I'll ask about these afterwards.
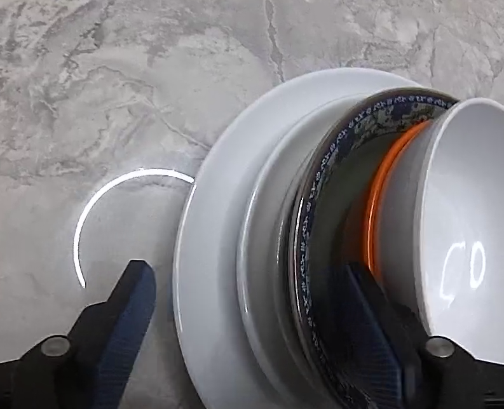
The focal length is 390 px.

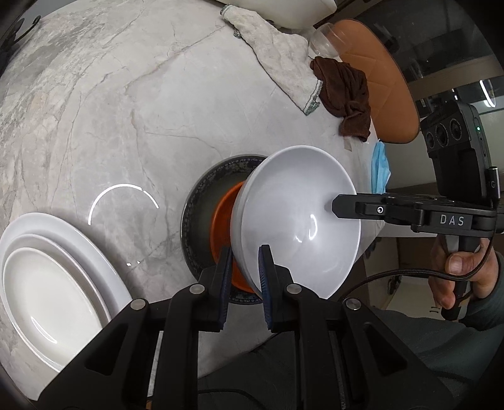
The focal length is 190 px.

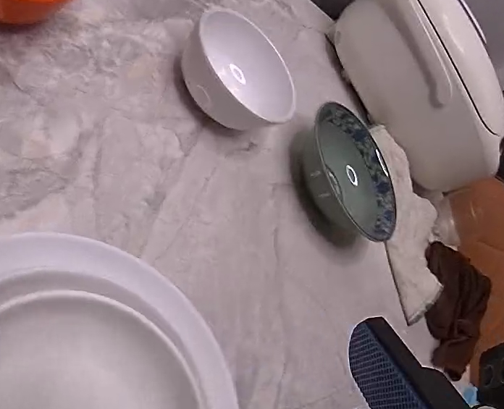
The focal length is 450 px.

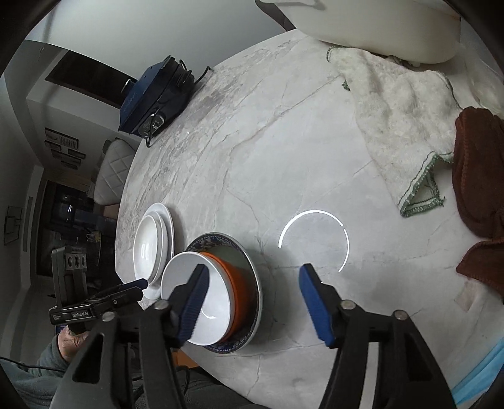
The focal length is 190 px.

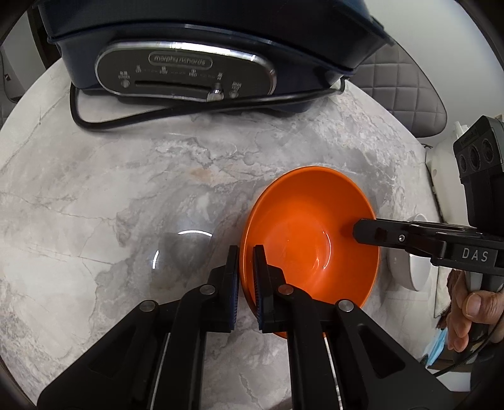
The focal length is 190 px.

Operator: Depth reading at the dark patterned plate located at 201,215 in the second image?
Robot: 6.7 inches
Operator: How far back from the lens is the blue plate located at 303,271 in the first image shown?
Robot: 4.9 inches
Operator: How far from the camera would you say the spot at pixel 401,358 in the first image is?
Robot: 3.0 inches
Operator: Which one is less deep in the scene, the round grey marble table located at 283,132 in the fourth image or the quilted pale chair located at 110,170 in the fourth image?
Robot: The round grey marble table
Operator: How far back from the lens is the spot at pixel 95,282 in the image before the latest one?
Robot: 131.0 inches
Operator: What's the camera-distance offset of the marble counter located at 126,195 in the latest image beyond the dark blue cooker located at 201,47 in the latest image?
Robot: 1.6 inches
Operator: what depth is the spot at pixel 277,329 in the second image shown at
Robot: 2.5 inches
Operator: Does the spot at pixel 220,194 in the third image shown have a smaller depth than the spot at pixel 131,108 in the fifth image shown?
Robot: No
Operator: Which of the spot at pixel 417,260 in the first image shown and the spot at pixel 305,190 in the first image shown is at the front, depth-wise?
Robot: The spot at pixel 417,260 in the first image shown
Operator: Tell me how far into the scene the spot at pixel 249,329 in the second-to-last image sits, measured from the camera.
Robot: 7.0 inches
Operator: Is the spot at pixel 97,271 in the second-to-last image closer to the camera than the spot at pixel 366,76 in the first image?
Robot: No
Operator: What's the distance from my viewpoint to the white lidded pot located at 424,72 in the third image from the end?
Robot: 20.8 inches
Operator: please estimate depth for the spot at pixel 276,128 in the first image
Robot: 6.8 inches
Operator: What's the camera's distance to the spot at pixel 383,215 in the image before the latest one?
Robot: 6.4 inches
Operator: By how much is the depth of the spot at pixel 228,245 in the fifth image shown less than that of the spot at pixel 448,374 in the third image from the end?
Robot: 17.0 inches
